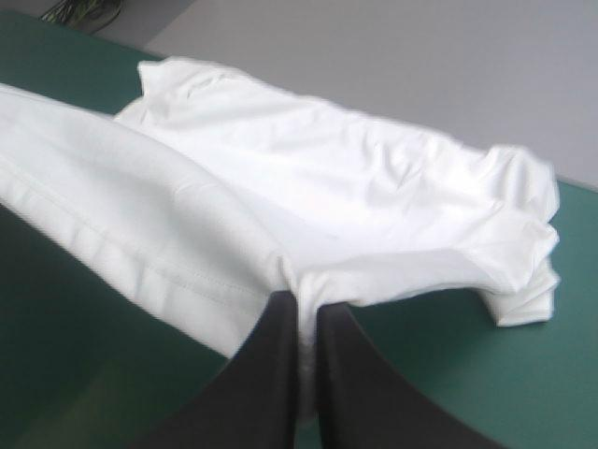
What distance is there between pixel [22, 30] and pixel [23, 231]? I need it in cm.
I'd say 47.4 cm.

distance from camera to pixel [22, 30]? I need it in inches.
Somewhere near 31.4 in.

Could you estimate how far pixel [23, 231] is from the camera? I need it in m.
Close to 0.504 m.

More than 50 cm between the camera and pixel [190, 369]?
no

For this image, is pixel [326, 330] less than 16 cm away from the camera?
yes

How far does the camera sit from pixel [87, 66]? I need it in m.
Somewhere near 0.711 m.

